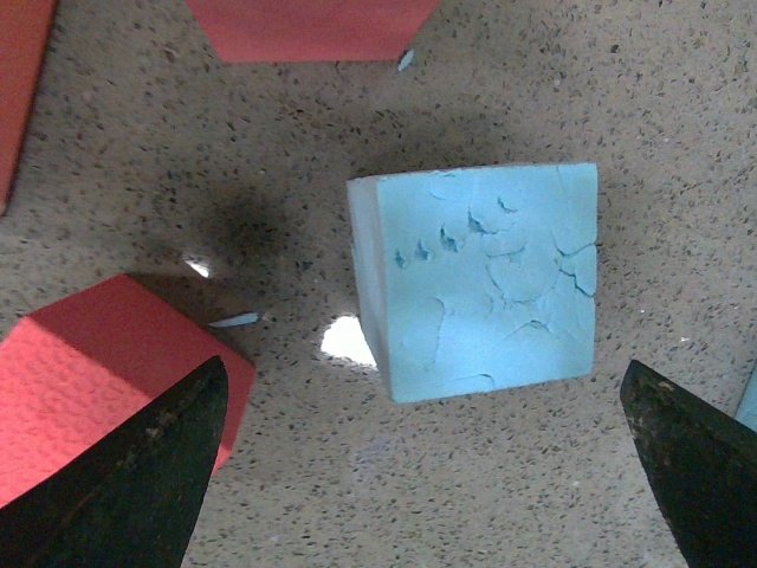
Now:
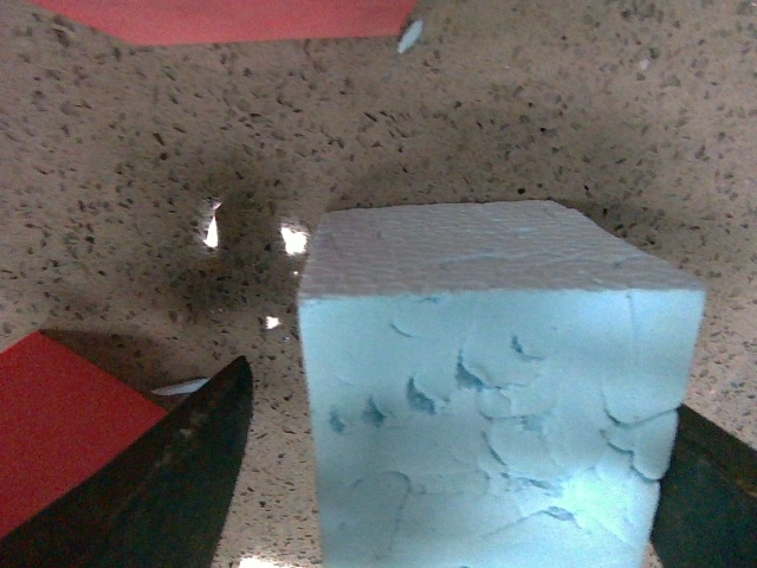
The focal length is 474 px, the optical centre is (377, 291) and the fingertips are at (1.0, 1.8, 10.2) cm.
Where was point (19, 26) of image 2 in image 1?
[141, 49]
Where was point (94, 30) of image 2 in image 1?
[198, 49]
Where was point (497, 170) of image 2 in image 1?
[466, 151]
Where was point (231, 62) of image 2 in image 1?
[285, 74]
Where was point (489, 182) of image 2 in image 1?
[461, 160]
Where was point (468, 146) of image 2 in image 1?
[446, 134]
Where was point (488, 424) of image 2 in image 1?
[489, 260]
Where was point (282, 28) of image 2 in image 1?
[325, 51]
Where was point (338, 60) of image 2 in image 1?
[358, 75]
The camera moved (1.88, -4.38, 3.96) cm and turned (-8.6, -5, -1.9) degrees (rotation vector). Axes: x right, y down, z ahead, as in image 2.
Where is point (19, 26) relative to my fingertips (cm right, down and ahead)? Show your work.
Same point in image 1: (141, 49)
Lens distortion: small
Corrected for the turn = (141, 49) rotated by (8.6, 5, 1.9) degrees = (181, -44)
Parallax in x = 181 - 19 = 162 px
Pixels from centre = 181 - 377 = -196 px
Depth = (focal length * move right - pixels from centre * move ahead) / parallax = (474 * 1.88 - (-196) * 3.96) / 162 = (891.12 - (-776.16)) / 162 = 1667.28 / 162 = 10.3 cm
Right of the camera = (x - centre x) * depth / focal length = (19 - 377) * 10.3 / 474 = -7.8 cm
Down from the camera = (y - centre y) * depth / focal length = (26 - 291) * 10.3 / 474 = -5.8 cm
From the fingertips = (right, down, depth) - fingertips = (-7.8, -5.8, 10.3) - (1.0, 1.8, 10.2) = (-8.8, -7.6, 0.1) cm
Between the fingers? no
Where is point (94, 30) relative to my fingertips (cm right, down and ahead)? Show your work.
Same point in image 1: (198, 49)
Lens distortion: small
Corrected for the turn = (198, 49) rotated by (8.6, 5, 1.9) degrees = (239, -46)
Parallax in x = 239 - 94 = 145 px
Pixels from centre = 239 - 377 = -138 px
Depth = (focal length * move right - pixels from centre * move ahead) / parallax = (474 * 1.88 - (-138) * 3.96) / 145 = (891.12 - (-546.48)) / 145 = 1437.6 / 145 = 9.9 cm
Right of the camera = (x - centre x) * depth / focal length = (94 - 377) * 9.9 / 474 = -5.9 cm
Down from the camera = (y - centre y) * depth / focal length = (30 - 291) * 9.9 / 474 = -5.5 cm
From the fingertips = (right, down, depth) - fingertips = (-5.9, -5.5, 9.9) - (1.0, 1.8, 10.2) = (-6.9, -7.3, -0.3) cm
Between the fingers? no
